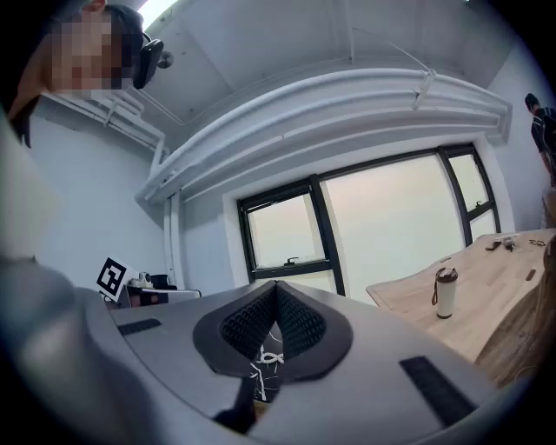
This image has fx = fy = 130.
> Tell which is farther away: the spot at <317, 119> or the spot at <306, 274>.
the spot at <306, 274>
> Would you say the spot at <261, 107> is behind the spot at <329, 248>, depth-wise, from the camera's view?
no
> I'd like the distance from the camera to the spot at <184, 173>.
around 1.102 meters
